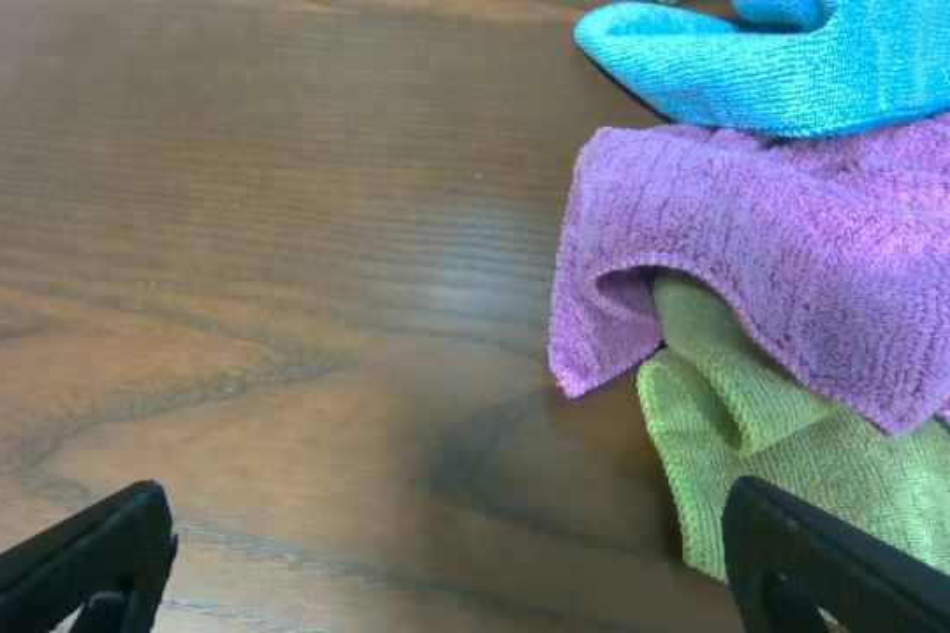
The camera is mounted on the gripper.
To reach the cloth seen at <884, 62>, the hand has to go right.
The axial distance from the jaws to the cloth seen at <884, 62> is 12.0 centimetres.
